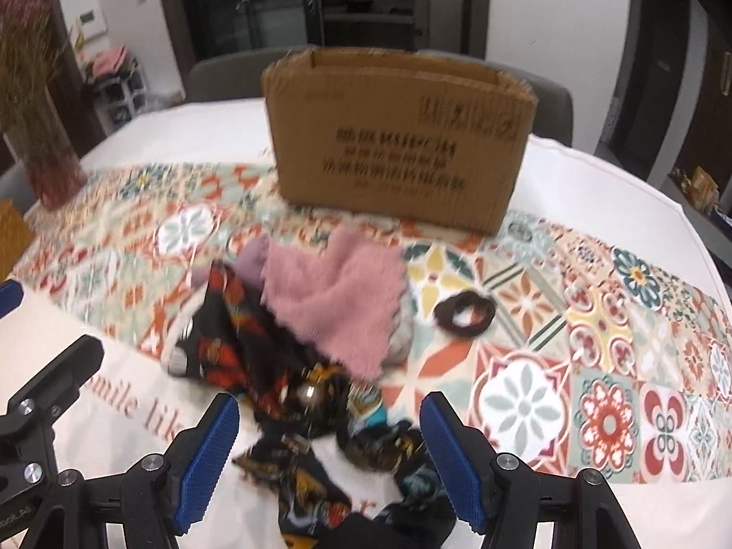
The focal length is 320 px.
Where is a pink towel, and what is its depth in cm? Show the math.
Position in the image: (339, 297)
Edges: (263, 279), (395, 313)
Size in pixels = √((395 - 263)² + (313 - 279)²) = 136 px
Real size ≈ 9.3 cm
Depth = focal length · real size / size in pixels = 320 · 9.3 / 136 = 21.9 cm
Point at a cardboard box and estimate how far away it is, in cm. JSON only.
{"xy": [423, 137], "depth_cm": 22.9}
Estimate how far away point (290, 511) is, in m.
0.15
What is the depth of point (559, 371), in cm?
20.8
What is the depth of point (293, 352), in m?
0.20
